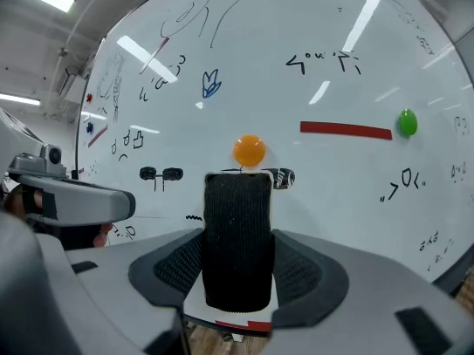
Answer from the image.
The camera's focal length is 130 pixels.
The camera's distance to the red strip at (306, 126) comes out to 11.3cm.
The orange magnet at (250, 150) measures 2.9cm across.
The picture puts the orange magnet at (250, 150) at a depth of 11.8cm.
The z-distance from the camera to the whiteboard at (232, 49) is 13.1cm.
